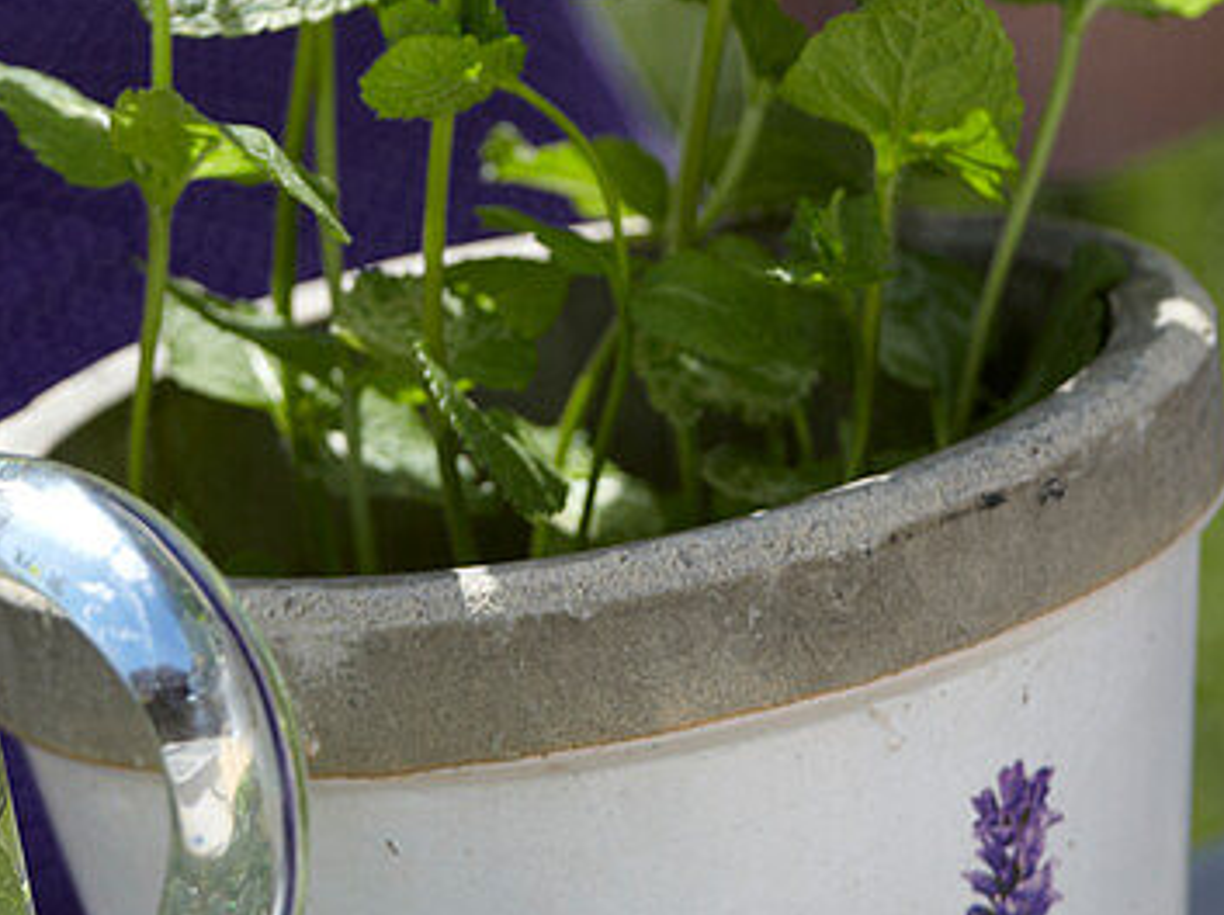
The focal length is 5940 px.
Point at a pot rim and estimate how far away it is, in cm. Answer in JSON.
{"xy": [705, 577], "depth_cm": 80.9}
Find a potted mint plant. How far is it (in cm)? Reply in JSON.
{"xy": [677, 372], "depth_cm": 86.0}
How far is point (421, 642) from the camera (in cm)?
81.2
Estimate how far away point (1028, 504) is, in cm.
82.2
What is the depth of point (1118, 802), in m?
0.867
